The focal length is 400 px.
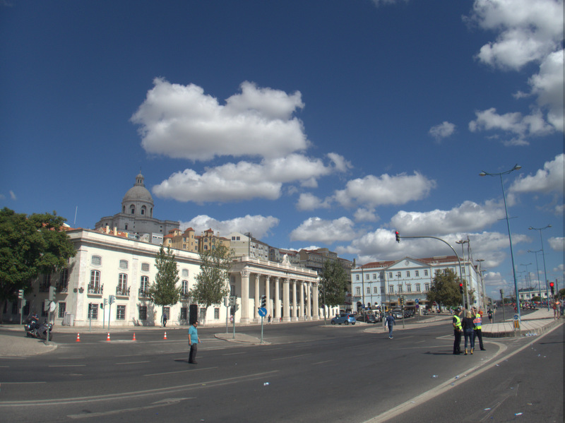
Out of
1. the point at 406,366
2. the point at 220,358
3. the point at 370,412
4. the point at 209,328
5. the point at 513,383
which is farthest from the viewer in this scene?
the point at 209,328

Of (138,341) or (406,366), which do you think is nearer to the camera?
(406,366)

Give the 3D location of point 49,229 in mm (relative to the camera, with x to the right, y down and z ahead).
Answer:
(-24052, 1898, 41188)

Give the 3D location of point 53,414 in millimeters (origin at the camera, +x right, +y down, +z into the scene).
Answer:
(-3929, 3487, 6832)

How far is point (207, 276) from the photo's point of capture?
2101 inches

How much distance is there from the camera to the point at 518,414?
677cm

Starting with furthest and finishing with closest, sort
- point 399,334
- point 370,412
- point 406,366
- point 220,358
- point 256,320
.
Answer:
point 256,320 → point 399,334 → point 220,358 → point 406,366 → point 370,412

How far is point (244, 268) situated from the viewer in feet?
217

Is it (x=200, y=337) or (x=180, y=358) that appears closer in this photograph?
(x=180, y=358)

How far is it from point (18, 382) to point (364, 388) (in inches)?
334

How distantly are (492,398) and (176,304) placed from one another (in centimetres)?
4925

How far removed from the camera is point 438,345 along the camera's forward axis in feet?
66.0

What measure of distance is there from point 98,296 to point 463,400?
4301cm

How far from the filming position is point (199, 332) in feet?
117

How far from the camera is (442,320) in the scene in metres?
56.8

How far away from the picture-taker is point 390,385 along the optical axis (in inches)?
376

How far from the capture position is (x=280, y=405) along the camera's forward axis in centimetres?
770

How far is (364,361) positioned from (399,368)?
262 cm

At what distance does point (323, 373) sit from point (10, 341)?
17668 mm

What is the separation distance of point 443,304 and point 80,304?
55615 millimetres

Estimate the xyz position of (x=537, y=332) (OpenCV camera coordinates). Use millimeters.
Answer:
(15733, 7463, 24625)

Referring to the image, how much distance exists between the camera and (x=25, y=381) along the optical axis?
9984 mm
